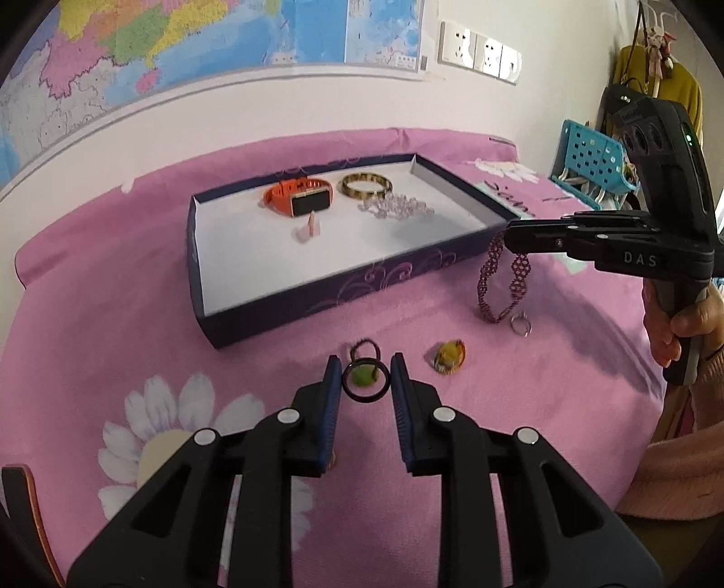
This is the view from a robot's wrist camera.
viewer distance to the surface at (169, 386): 13.5 cm
the surface at (340, 342) observed depth: 17.2 cm
the surface at (448, 424) camera distance: 7.2 cm
more distant: the surface at (421, 135) or the surface at (525, 220): The surface at (421, 135)
the surface at (169, 386) ↔ the surface at (390, 410) distance: 13.7 cm
measured depth of the surface at (216, 136): 29.9 cm
distance from camera to the surface at (390, 410): 14.3 cm
